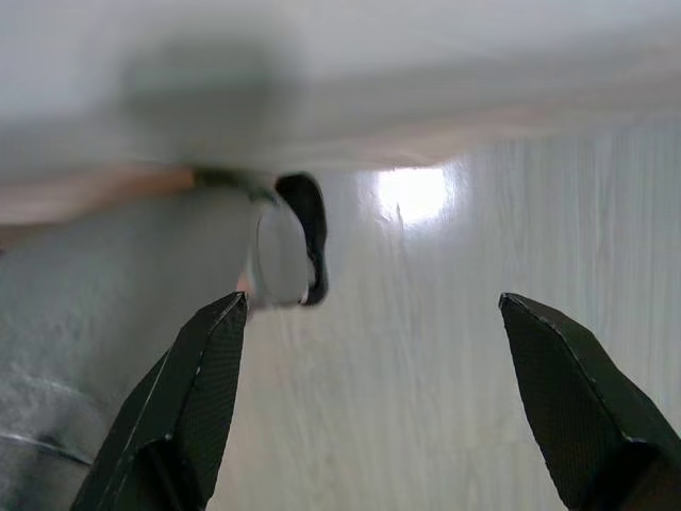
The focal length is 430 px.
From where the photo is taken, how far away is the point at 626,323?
0.606 meters

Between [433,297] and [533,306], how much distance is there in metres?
0.512

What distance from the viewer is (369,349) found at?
2.031 feet

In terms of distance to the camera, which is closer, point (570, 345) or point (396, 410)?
point (570, 345)

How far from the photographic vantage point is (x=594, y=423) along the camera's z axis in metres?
0.071

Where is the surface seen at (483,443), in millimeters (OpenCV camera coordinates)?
(212, 288, 636)

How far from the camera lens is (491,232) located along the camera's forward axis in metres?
0.592

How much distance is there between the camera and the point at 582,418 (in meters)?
0.075

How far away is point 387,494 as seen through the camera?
0.643 meters

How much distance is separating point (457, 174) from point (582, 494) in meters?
0.539

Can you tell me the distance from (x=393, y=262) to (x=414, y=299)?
6.2 centimetres

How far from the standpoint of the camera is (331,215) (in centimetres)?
58.0

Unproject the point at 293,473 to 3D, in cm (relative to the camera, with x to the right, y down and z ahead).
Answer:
(-7.2, 33.7, 64.6)

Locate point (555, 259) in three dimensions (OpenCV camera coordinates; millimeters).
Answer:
(297, 14, 592)

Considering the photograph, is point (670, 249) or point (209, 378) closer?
point (209, 378)

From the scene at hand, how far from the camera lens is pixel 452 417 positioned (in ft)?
2.077

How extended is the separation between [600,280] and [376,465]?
0.420 metres

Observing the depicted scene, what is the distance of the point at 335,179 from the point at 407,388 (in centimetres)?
31.6

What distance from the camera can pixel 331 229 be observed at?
584 mm

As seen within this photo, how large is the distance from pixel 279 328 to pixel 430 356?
219 millimetres
